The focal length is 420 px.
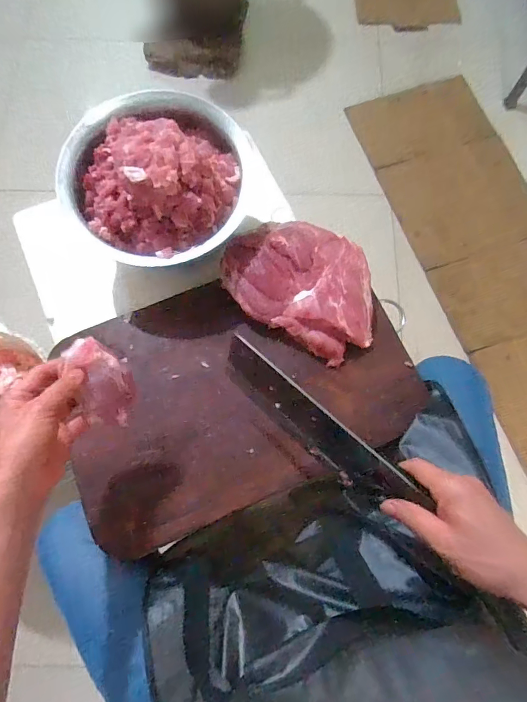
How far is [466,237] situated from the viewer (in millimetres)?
1114

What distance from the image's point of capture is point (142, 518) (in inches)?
21.73

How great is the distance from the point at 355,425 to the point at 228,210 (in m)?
0.35

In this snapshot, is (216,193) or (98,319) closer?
(216,193)

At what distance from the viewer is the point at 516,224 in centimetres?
112.3

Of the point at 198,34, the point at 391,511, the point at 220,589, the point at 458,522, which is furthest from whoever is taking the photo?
the point at 198,34

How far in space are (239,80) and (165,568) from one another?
4.988 ft

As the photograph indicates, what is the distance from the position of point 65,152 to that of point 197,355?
33.9 centimetres

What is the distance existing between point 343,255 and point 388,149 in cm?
91.9

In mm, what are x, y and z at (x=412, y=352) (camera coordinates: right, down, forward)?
(406, 5, 1137)

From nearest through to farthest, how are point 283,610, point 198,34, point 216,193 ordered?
point 283,610
point 216,193
point 198,34

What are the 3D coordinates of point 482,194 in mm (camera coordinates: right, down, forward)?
(585, -418, 1114)

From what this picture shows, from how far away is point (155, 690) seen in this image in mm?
454

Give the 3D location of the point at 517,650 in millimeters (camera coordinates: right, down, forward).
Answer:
(165, 194, 271)

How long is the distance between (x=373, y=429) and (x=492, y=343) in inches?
28.91

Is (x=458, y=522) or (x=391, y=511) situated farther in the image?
(x=391, y=511)

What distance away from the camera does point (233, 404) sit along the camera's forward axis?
0.59 meters

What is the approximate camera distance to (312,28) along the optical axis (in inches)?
56.36

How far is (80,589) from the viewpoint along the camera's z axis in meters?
0.55

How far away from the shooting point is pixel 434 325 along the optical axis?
1103 mm

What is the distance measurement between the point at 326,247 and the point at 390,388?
22.1cm

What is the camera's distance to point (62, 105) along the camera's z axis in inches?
54.72

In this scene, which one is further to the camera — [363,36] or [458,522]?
[363,36]
